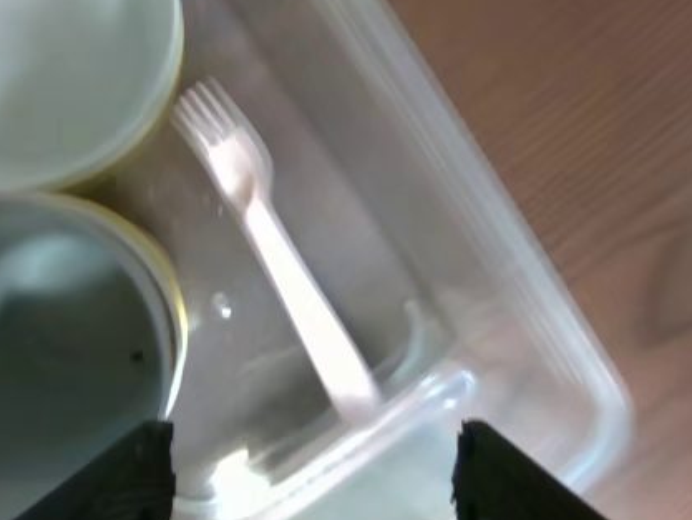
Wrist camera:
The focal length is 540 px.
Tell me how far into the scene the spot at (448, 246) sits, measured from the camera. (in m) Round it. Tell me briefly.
Around 0.25 metres.
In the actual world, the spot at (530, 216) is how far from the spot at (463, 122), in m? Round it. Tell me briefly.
Just about 0.05 metres.
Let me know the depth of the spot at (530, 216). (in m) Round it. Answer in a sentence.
I'd estimate 0.26 metres.
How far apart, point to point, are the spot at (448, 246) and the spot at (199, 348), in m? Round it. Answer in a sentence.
I get 0.12 metres.
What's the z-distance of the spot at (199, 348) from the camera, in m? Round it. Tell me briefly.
0.23 metres.
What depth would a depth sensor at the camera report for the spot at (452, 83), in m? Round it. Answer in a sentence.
I'd say 0.25 metres.
